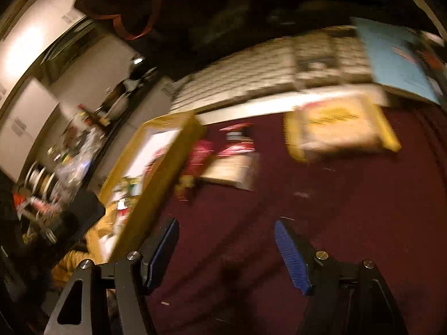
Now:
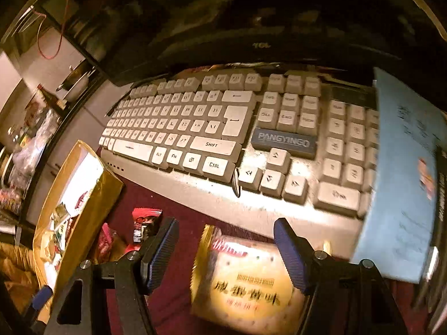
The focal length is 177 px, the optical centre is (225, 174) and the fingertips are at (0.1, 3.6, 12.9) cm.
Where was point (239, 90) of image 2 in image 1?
[281, 49]
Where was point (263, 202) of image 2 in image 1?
[319, 89]
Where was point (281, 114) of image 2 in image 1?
[310, 50]
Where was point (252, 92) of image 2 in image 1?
[290, 46]
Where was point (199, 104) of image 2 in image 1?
[257, 60]
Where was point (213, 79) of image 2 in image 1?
[261, 48]
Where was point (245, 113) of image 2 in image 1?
[290, 55]
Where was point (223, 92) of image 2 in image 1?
[270, 52]
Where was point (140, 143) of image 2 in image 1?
[217, 93]
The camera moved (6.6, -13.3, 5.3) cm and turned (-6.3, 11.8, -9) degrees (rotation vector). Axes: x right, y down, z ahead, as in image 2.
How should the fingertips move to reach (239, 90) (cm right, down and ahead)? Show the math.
Same point in image 1: (281, 49)
Lens distortion: too large to triangulate
Depth by eye ~ 17.5 cm
Right of the camera ~ 1.6 cm
Down from the camera ~ -9.0 cm
Offset = (right, down, depth) - fingertips = (1.6, -9.0, 17.5) - (0.1, 3.6, 12.9) = (1.5, -12.6, 4.6) cm
Between the fingers? no
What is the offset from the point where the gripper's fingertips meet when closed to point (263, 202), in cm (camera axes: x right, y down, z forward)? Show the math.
Same point in image 1: (319, 89)
Lens distortion: too large to triangulate
Depth by eye ~ 14.1 cm
Right of the camera ~ 3.2 cm
Down from the camera ~ 2.3 cm
Offset = (right, down, depth) - fingertips = (3.2, 2.3, 14.1) - (0.1, 3.6, 12.9) = (3.1, -1.3, 1.2) cm
Between the fingers? maybe
